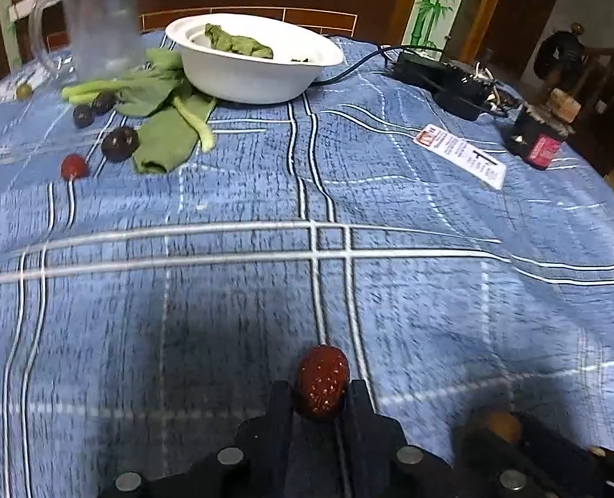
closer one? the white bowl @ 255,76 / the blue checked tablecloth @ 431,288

I'd say the blue checked tablecloth.

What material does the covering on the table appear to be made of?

Woven fabric

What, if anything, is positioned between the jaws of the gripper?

A wrinkled, reddish-brown oval fruit resembling a jujube is between the jaws.

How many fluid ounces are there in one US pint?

16 fluid ounces

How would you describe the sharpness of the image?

Somewhat soft and grainy

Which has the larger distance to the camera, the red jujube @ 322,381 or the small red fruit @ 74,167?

That would be the small red fruit.

